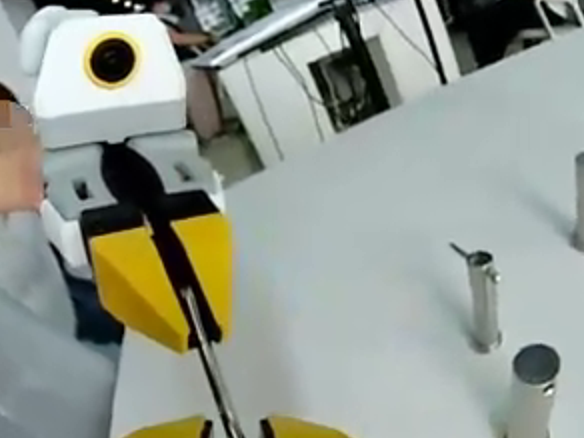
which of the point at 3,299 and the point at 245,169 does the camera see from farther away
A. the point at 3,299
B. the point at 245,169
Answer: B
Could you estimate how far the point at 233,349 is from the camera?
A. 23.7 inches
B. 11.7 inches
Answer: B
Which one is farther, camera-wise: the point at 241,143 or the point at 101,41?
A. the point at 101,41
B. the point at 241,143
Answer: B
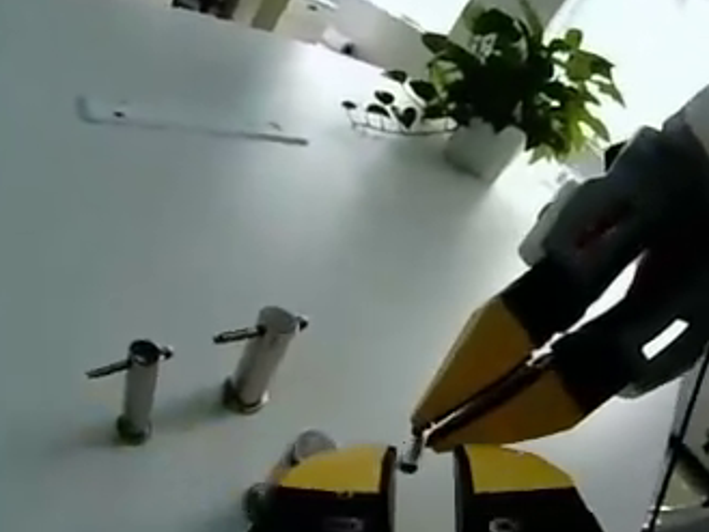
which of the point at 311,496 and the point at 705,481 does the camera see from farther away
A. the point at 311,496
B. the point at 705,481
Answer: B
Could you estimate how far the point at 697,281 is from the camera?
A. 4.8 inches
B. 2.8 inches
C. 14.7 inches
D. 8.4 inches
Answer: A
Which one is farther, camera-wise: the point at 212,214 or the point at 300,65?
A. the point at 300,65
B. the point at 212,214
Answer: A
